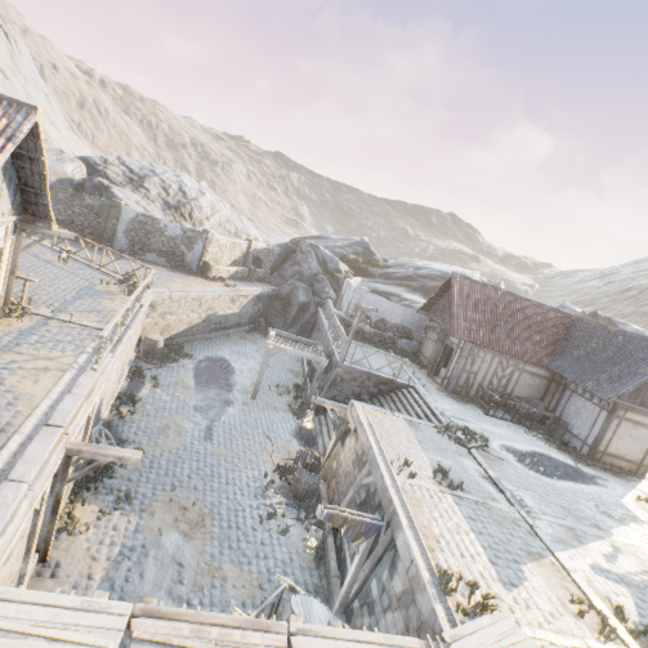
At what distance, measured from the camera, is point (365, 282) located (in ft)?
129

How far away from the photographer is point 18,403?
28.8 feet

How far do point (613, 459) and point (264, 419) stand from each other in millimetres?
15877

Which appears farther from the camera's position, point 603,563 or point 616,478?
point 616,478

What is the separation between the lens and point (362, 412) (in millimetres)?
15092

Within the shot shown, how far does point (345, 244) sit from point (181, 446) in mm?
30917

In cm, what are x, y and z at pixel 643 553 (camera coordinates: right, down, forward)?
(931, 668, 1224)

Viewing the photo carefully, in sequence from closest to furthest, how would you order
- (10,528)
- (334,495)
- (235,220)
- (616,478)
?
(10,528) < (334,495) < (616,478) < (235,220)

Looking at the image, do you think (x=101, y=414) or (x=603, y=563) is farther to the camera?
(x=101, y=414)

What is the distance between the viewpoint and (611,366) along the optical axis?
19271mm

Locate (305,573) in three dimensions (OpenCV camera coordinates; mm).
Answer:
(-508, 6887, 11450)

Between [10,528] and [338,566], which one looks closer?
[10,528]

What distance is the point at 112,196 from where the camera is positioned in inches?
1133

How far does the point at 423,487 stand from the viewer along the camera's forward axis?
11.4 m

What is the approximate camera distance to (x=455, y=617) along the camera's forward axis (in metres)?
7.29

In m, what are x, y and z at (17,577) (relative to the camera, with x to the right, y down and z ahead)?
(-6.00, 4.95, 8.02)

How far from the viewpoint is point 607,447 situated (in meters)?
18.6

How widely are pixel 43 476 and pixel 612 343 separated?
76.7 feet

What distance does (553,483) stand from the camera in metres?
14.9

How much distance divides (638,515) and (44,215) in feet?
72.3

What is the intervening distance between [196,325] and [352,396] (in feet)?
36.3

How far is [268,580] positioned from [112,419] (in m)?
8.28

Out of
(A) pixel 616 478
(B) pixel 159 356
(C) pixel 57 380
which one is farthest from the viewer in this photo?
(B) pixel 159 356
